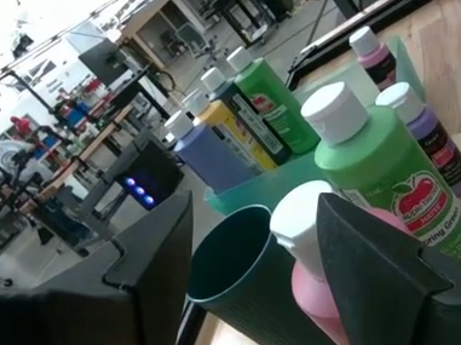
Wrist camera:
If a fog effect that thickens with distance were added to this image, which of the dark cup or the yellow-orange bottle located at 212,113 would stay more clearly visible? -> The dark cup.
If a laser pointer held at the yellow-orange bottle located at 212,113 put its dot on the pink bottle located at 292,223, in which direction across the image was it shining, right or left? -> Right.
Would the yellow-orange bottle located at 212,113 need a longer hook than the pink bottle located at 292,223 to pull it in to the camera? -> Yes.
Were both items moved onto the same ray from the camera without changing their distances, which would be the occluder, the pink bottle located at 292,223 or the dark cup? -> The pink bottle.
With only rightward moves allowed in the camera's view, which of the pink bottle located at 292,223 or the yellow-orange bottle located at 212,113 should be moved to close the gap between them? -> The yellow-orange bottle.
